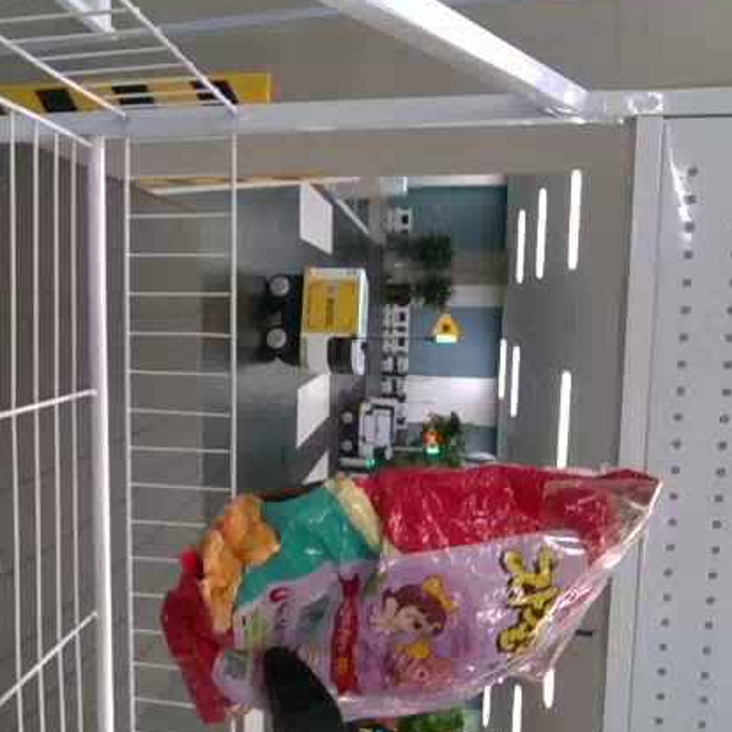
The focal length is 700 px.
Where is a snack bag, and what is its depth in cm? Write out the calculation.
Position in the image: (419, 586)
Edges: (163, 609), (606, 577)
Span in pixels = √((606 − 163)² + (609 − 577)²) = 444 px
Real span ≈ 20.5 cm
Depth = focal length × real span ÷ span in pixels = 700 × 20.5 ÷ 444 = 32.3 cm
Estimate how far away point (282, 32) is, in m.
1.443
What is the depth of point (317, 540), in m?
0.305
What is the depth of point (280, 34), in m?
1.444
